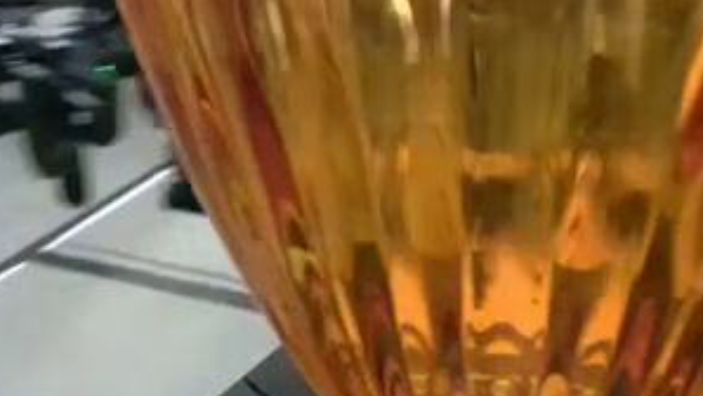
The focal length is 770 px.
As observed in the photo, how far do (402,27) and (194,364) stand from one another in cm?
199.1

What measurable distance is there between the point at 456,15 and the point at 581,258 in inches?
0.79

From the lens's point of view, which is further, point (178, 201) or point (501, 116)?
point (178, 201)

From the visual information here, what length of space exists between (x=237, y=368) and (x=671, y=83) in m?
1.942

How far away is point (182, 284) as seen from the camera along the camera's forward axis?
7.541ft

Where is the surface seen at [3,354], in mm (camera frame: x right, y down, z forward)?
(-892, 404, 2055)

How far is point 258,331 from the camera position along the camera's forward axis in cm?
205.7

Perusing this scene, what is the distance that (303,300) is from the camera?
6.5 centimetres

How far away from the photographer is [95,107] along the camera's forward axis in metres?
0.625

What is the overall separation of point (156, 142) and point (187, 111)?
3416 millimetres

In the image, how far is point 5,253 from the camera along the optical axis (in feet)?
8.369

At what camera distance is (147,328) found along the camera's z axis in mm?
2115

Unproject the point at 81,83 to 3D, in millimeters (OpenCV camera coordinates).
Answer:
(-211, -90, 620)

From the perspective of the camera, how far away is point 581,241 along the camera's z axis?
2.13 inches

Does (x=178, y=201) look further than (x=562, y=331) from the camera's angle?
Yes

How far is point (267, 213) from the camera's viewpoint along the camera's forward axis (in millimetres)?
62

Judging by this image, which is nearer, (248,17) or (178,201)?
(248,17)

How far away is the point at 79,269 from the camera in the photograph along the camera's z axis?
2423 mm

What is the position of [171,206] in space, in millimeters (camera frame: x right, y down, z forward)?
(-187, 8, 822)

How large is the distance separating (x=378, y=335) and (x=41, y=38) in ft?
2.105
